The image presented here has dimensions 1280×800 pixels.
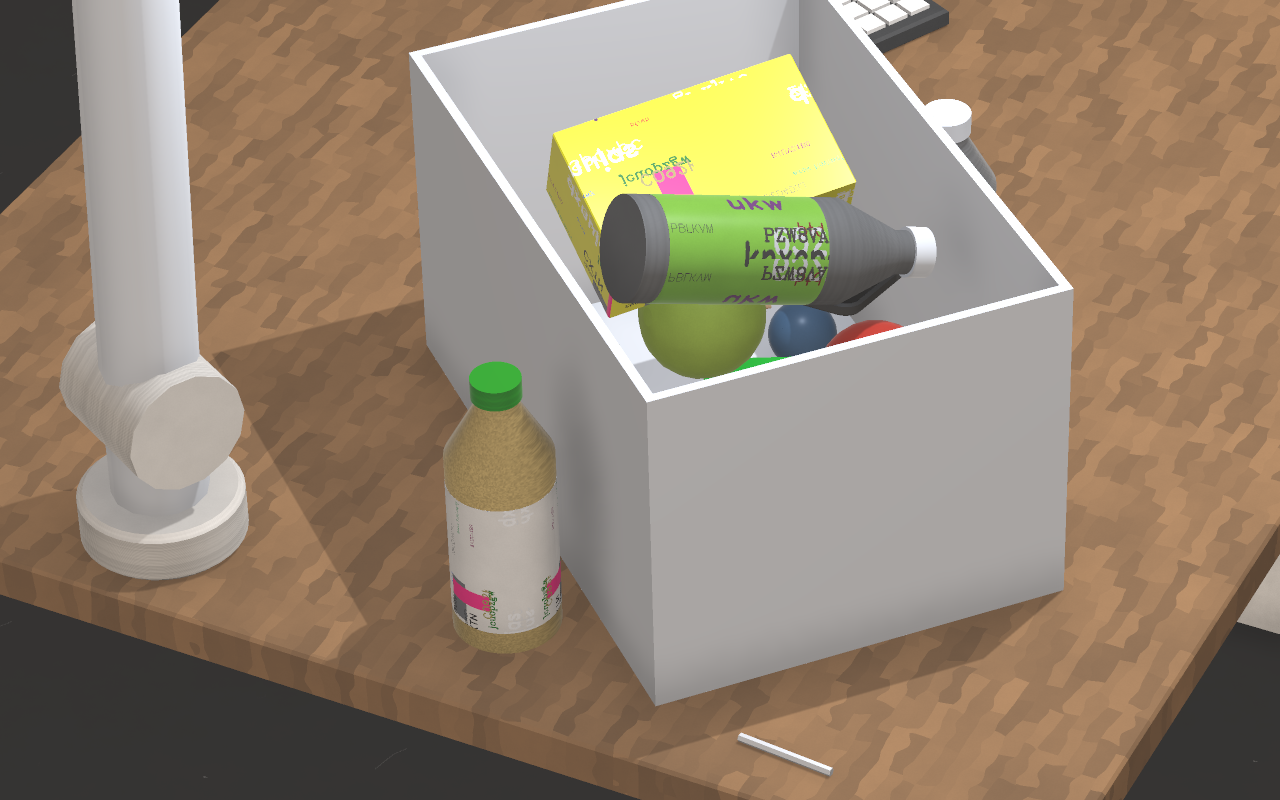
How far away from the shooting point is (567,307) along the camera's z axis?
2944 millimetres

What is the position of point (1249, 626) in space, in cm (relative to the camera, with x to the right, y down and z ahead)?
(51.9, 19.3, 441.4)

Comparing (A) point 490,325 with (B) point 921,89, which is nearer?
(A) point 490,325

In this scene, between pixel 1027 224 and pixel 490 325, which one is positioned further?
pixel 1027 224

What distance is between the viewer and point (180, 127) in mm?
2932

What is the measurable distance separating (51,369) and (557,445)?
0.388 m

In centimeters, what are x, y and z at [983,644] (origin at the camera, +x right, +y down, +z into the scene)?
(20.0, 14.2, 301.6)

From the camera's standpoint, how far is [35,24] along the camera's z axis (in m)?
5.205

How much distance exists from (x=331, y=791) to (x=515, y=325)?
128.5 cm

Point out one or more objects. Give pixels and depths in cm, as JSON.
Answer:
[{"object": "ball", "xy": [800, 330], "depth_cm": 319.9}, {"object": "bottle", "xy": [502, 519], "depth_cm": 295.9}]

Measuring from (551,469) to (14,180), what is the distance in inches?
83.20

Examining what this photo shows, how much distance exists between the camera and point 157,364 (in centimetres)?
300.8

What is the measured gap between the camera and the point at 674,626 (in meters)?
2.949

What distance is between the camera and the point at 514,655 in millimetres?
3018

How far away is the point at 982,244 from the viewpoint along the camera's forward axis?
302.0cm

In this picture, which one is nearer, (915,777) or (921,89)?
(915,777)

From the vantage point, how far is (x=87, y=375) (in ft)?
9.979

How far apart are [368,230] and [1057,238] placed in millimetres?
446
